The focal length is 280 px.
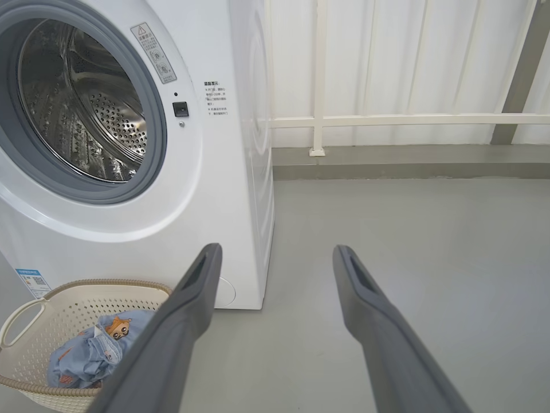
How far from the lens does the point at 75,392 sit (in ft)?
1.24

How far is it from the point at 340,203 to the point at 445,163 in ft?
1.69

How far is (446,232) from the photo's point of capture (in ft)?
2.92

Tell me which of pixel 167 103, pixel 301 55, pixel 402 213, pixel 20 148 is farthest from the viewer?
pixel 301 55

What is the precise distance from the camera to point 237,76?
38.6 centimetres

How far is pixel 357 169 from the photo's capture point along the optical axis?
4.105 feet

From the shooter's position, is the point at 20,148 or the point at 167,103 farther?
the point at 20,148

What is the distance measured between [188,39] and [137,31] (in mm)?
78

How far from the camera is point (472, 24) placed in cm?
105.3

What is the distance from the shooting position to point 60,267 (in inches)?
23.69

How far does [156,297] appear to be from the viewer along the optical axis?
0.56 meters

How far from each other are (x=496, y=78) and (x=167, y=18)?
1.33 metres

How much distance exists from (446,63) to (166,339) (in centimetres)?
141.3

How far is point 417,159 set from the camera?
4.111ft

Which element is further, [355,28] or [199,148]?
[355,28]

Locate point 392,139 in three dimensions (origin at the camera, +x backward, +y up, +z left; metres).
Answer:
(-1.390, 0.322, -0.566)

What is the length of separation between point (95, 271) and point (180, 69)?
0.47 m

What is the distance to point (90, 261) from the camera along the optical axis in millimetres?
585

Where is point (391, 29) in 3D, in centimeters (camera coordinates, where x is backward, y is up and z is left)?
(-109.0, 68.1, -44.6)

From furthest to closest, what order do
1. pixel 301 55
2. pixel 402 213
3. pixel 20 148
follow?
1. pixel 301 55
2. pixel 402 213
3. pixel 20 148

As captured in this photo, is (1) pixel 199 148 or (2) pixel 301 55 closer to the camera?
(1) pixel 199 148

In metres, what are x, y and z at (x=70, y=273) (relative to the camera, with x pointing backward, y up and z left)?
(-0.607, -0.148, 0.453)

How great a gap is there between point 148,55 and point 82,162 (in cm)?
35.3
